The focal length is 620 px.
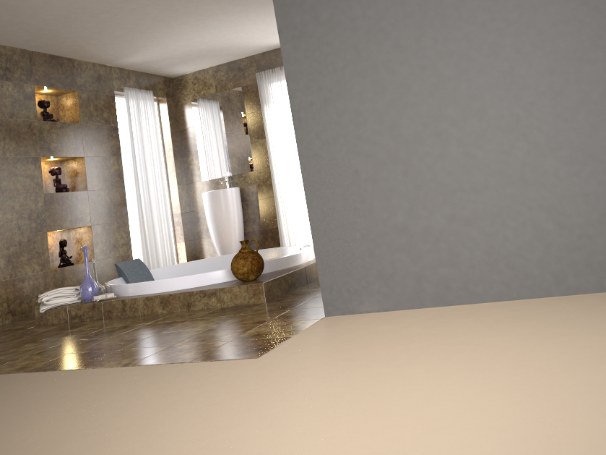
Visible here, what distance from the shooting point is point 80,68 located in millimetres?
6566

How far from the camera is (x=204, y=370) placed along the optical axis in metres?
2.64

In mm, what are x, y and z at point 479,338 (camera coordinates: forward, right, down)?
(2412, 635, 384)

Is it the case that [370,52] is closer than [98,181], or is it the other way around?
[370,52]

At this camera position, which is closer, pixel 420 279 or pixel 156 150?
pixel 420 279

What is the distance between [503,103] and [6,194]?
4538 millimetres

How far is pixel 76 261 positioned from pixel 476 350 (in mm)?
5296

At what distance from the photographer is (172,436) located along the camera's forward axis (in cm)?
192

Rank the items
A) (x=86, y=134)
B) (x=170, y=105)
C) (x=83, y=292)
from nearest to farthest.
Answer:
(x=83, y=292)
(x=86, y=134)
(x=170, y=105)

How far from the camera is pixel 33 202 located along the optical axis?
19.3 ft

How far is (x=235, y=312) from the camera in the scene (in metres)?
3.98

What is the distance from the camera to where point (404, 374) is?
213 cm

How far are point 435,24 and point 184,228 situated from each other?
5616 millimetres

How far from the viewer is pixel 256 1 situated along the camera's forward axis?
559 centimetres

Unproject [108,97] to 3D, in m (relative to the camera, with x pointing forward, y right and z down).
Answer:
(6.95, -2.22, -1.45)

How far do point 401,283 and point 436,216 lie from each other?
0.37 m

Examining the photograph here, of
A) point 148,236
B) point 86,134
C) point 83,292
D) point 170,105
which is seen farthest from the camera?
point 170,105

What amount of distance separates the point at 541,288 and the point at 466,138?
0.73 m

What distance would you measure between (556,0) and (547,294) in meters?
1.31

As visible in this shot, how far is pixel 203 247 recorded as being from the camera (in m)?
8.15

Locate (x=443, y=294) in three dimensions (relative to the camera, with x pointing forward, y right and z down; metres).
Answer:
(3.09, 0.66, 0.30)

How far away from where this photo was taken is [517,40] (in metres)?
2.81

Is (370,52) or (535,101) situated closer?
(535,101)
